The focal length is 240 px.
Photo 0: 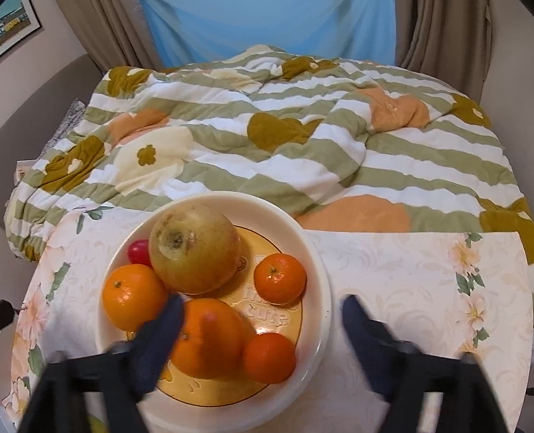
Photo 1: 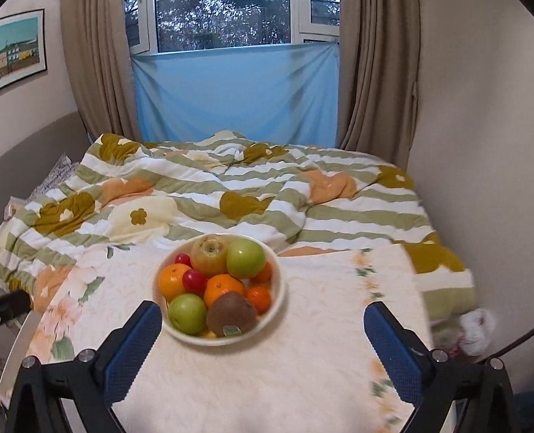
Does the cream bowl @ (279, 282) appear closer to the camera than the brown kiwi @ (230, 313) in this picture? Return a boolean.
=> false
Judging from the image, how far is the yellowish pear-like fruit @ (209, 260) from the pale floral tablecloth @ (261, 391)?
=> 19.2 cm
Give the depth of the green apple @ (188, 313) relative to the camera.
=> 26.7 cm
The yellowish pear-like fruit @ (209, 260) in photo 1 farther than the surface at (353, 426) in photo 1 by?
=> 14.4 cm
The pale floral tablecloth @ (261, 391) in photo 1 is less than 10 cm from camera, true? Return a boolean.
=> false
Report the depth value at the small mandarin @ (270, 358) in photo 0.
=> 12.9 cm
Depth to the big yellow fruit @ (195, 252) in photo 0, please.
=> 15.2 cm
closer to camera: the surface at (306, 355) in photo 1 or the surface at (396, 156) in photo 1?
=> the surface at (306, 355) in photo 1
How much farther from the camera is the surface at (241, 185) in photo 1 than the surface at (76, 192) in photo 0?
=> 30.2 cm
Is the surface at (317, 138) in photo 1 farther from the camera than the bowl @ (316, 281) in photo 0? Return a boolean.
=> true
